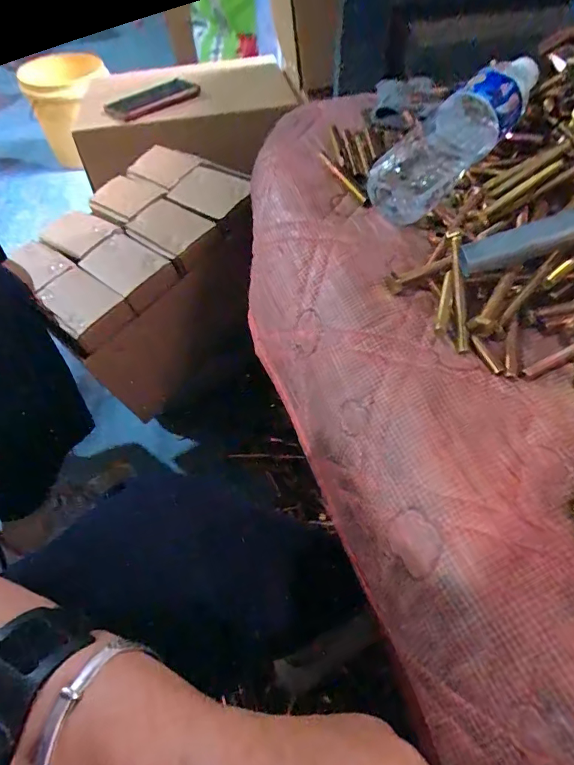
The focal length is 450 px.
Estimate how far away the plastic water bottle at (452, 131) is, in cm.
42.3
